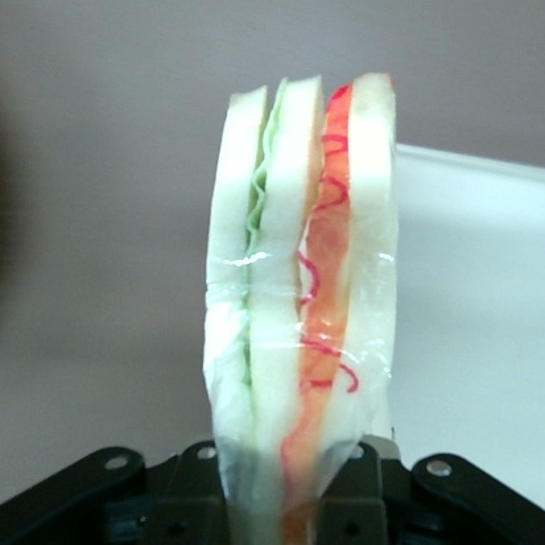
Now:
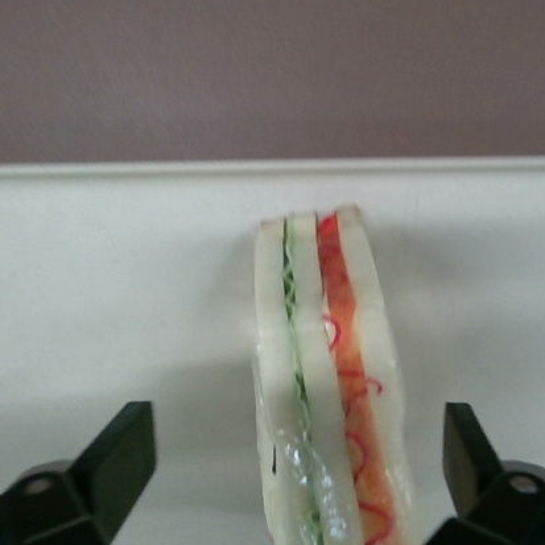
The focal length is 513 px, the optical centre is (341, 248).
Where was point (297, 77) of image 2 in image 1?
out of view
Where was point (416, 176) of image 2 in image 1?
out of view
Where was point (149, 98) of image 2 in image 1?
[515, 120]
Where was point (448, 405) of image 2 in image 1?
on the gripper
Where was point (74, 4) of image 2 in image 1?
[483, 44]
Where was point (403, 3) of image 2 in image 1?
out of view
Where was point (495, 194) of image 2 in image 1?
out of view
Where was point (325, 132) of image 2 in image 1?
out of view
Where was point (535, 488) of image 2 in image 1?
on the gripper
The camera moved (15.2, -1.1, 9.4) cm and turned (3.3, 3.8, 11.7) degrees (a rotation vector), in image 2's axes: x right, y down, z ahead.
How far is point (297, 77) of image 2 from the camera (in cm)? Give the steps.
Same point in image 1: out of view, so can't triangulate
Depth by eye ≈ 23.0 cm
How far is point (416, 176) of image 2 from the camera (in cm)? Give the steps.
Same point in image 1: out of view, so can't triangulate
Depth by eye ≈ 24.2 cm
